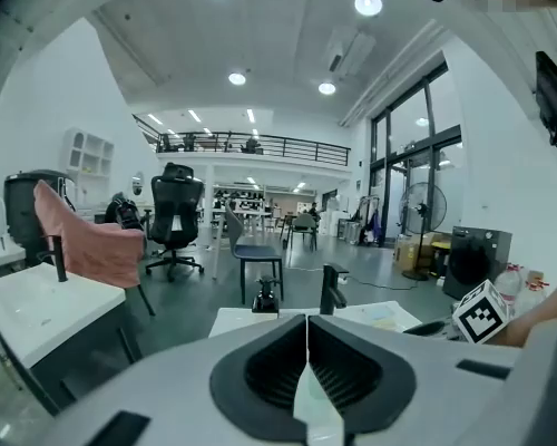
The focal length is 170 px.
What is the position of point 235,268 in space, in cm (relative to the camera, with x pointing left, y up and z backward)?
(56.3, -57.7, -212.4)

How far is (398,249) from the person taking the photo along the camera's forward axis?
248.1cm

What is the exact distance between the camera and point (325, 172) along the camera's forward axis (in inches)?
227.93

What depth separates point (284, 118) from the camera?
594.2 cm

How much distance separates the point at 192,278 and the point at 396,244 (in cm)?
322.6

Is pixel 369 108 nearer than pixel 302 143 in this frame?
Yes

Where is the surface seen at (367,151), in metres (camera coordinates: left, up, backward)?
(-2.824, 2.418, -4.822)

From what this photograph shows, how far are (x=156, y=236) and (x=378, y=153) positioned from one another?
585.8 cm

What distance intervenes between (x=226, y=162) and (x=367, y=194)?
190.57 inches

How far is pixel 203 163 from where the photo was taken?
18.471 feet

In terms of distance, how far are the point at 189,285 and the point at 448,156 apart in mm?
4478

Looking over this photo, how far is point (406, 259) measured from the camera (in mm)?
2236

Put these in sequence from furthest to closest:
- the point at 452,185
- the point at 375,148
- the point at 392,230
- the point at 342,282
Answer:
the point at 375,148
the point at 392,230
the point at 452,185
the point at 342,282

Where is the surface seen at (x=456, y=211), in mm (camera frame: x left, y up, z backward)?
(-3059, 266, -1973)

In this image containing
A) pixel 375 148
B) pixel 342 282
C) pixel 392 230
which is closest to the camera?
pixel 342 282

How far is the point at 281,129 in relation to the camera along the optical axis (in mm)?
5976

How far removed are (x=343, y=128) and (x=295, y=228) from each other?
5.13 meters

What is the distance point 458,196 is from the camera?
193.4cm

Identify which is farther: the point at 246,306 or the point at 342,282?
the point at 342,282

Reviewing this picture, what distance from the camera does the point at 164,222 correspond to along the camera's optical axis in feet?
5.07

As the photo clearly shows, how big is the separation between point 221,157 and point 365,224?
17.057 feet

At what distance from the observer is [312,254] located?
303.2 centimetres

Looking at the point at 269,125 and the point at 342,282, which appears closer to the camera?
the point at 342,282
